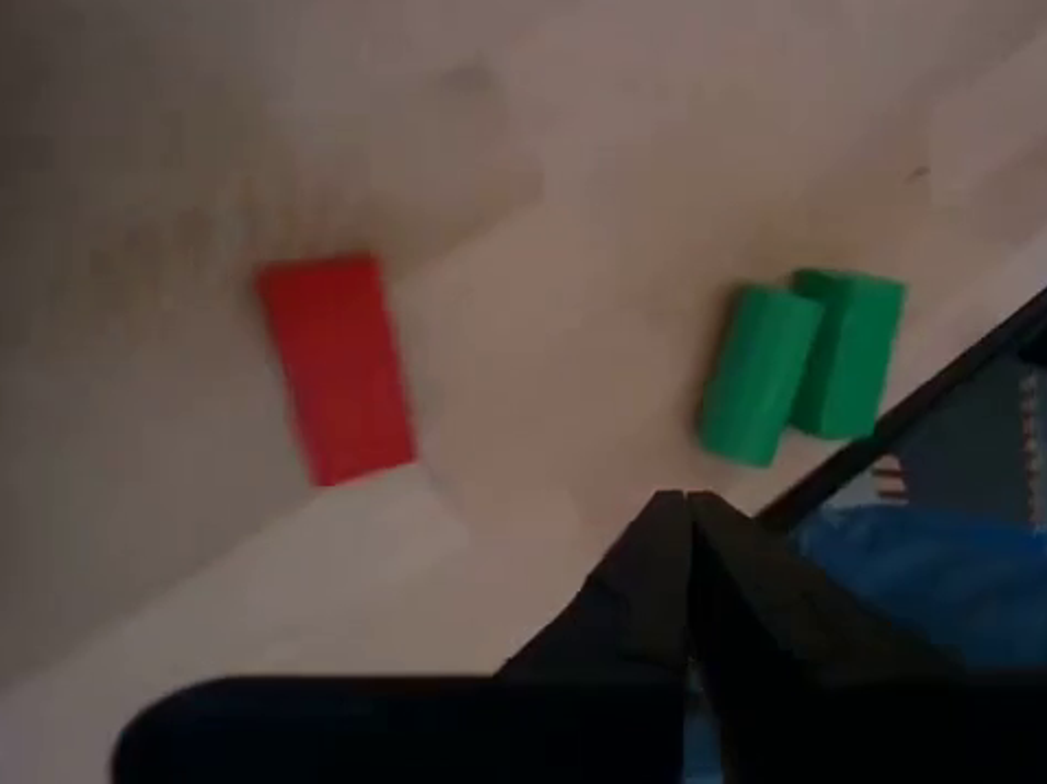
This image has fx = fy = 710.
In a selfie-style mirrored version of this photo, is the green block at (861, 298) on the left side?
yes
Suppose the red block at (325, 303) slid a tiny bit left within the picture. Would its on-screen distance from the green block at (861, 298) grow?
yes
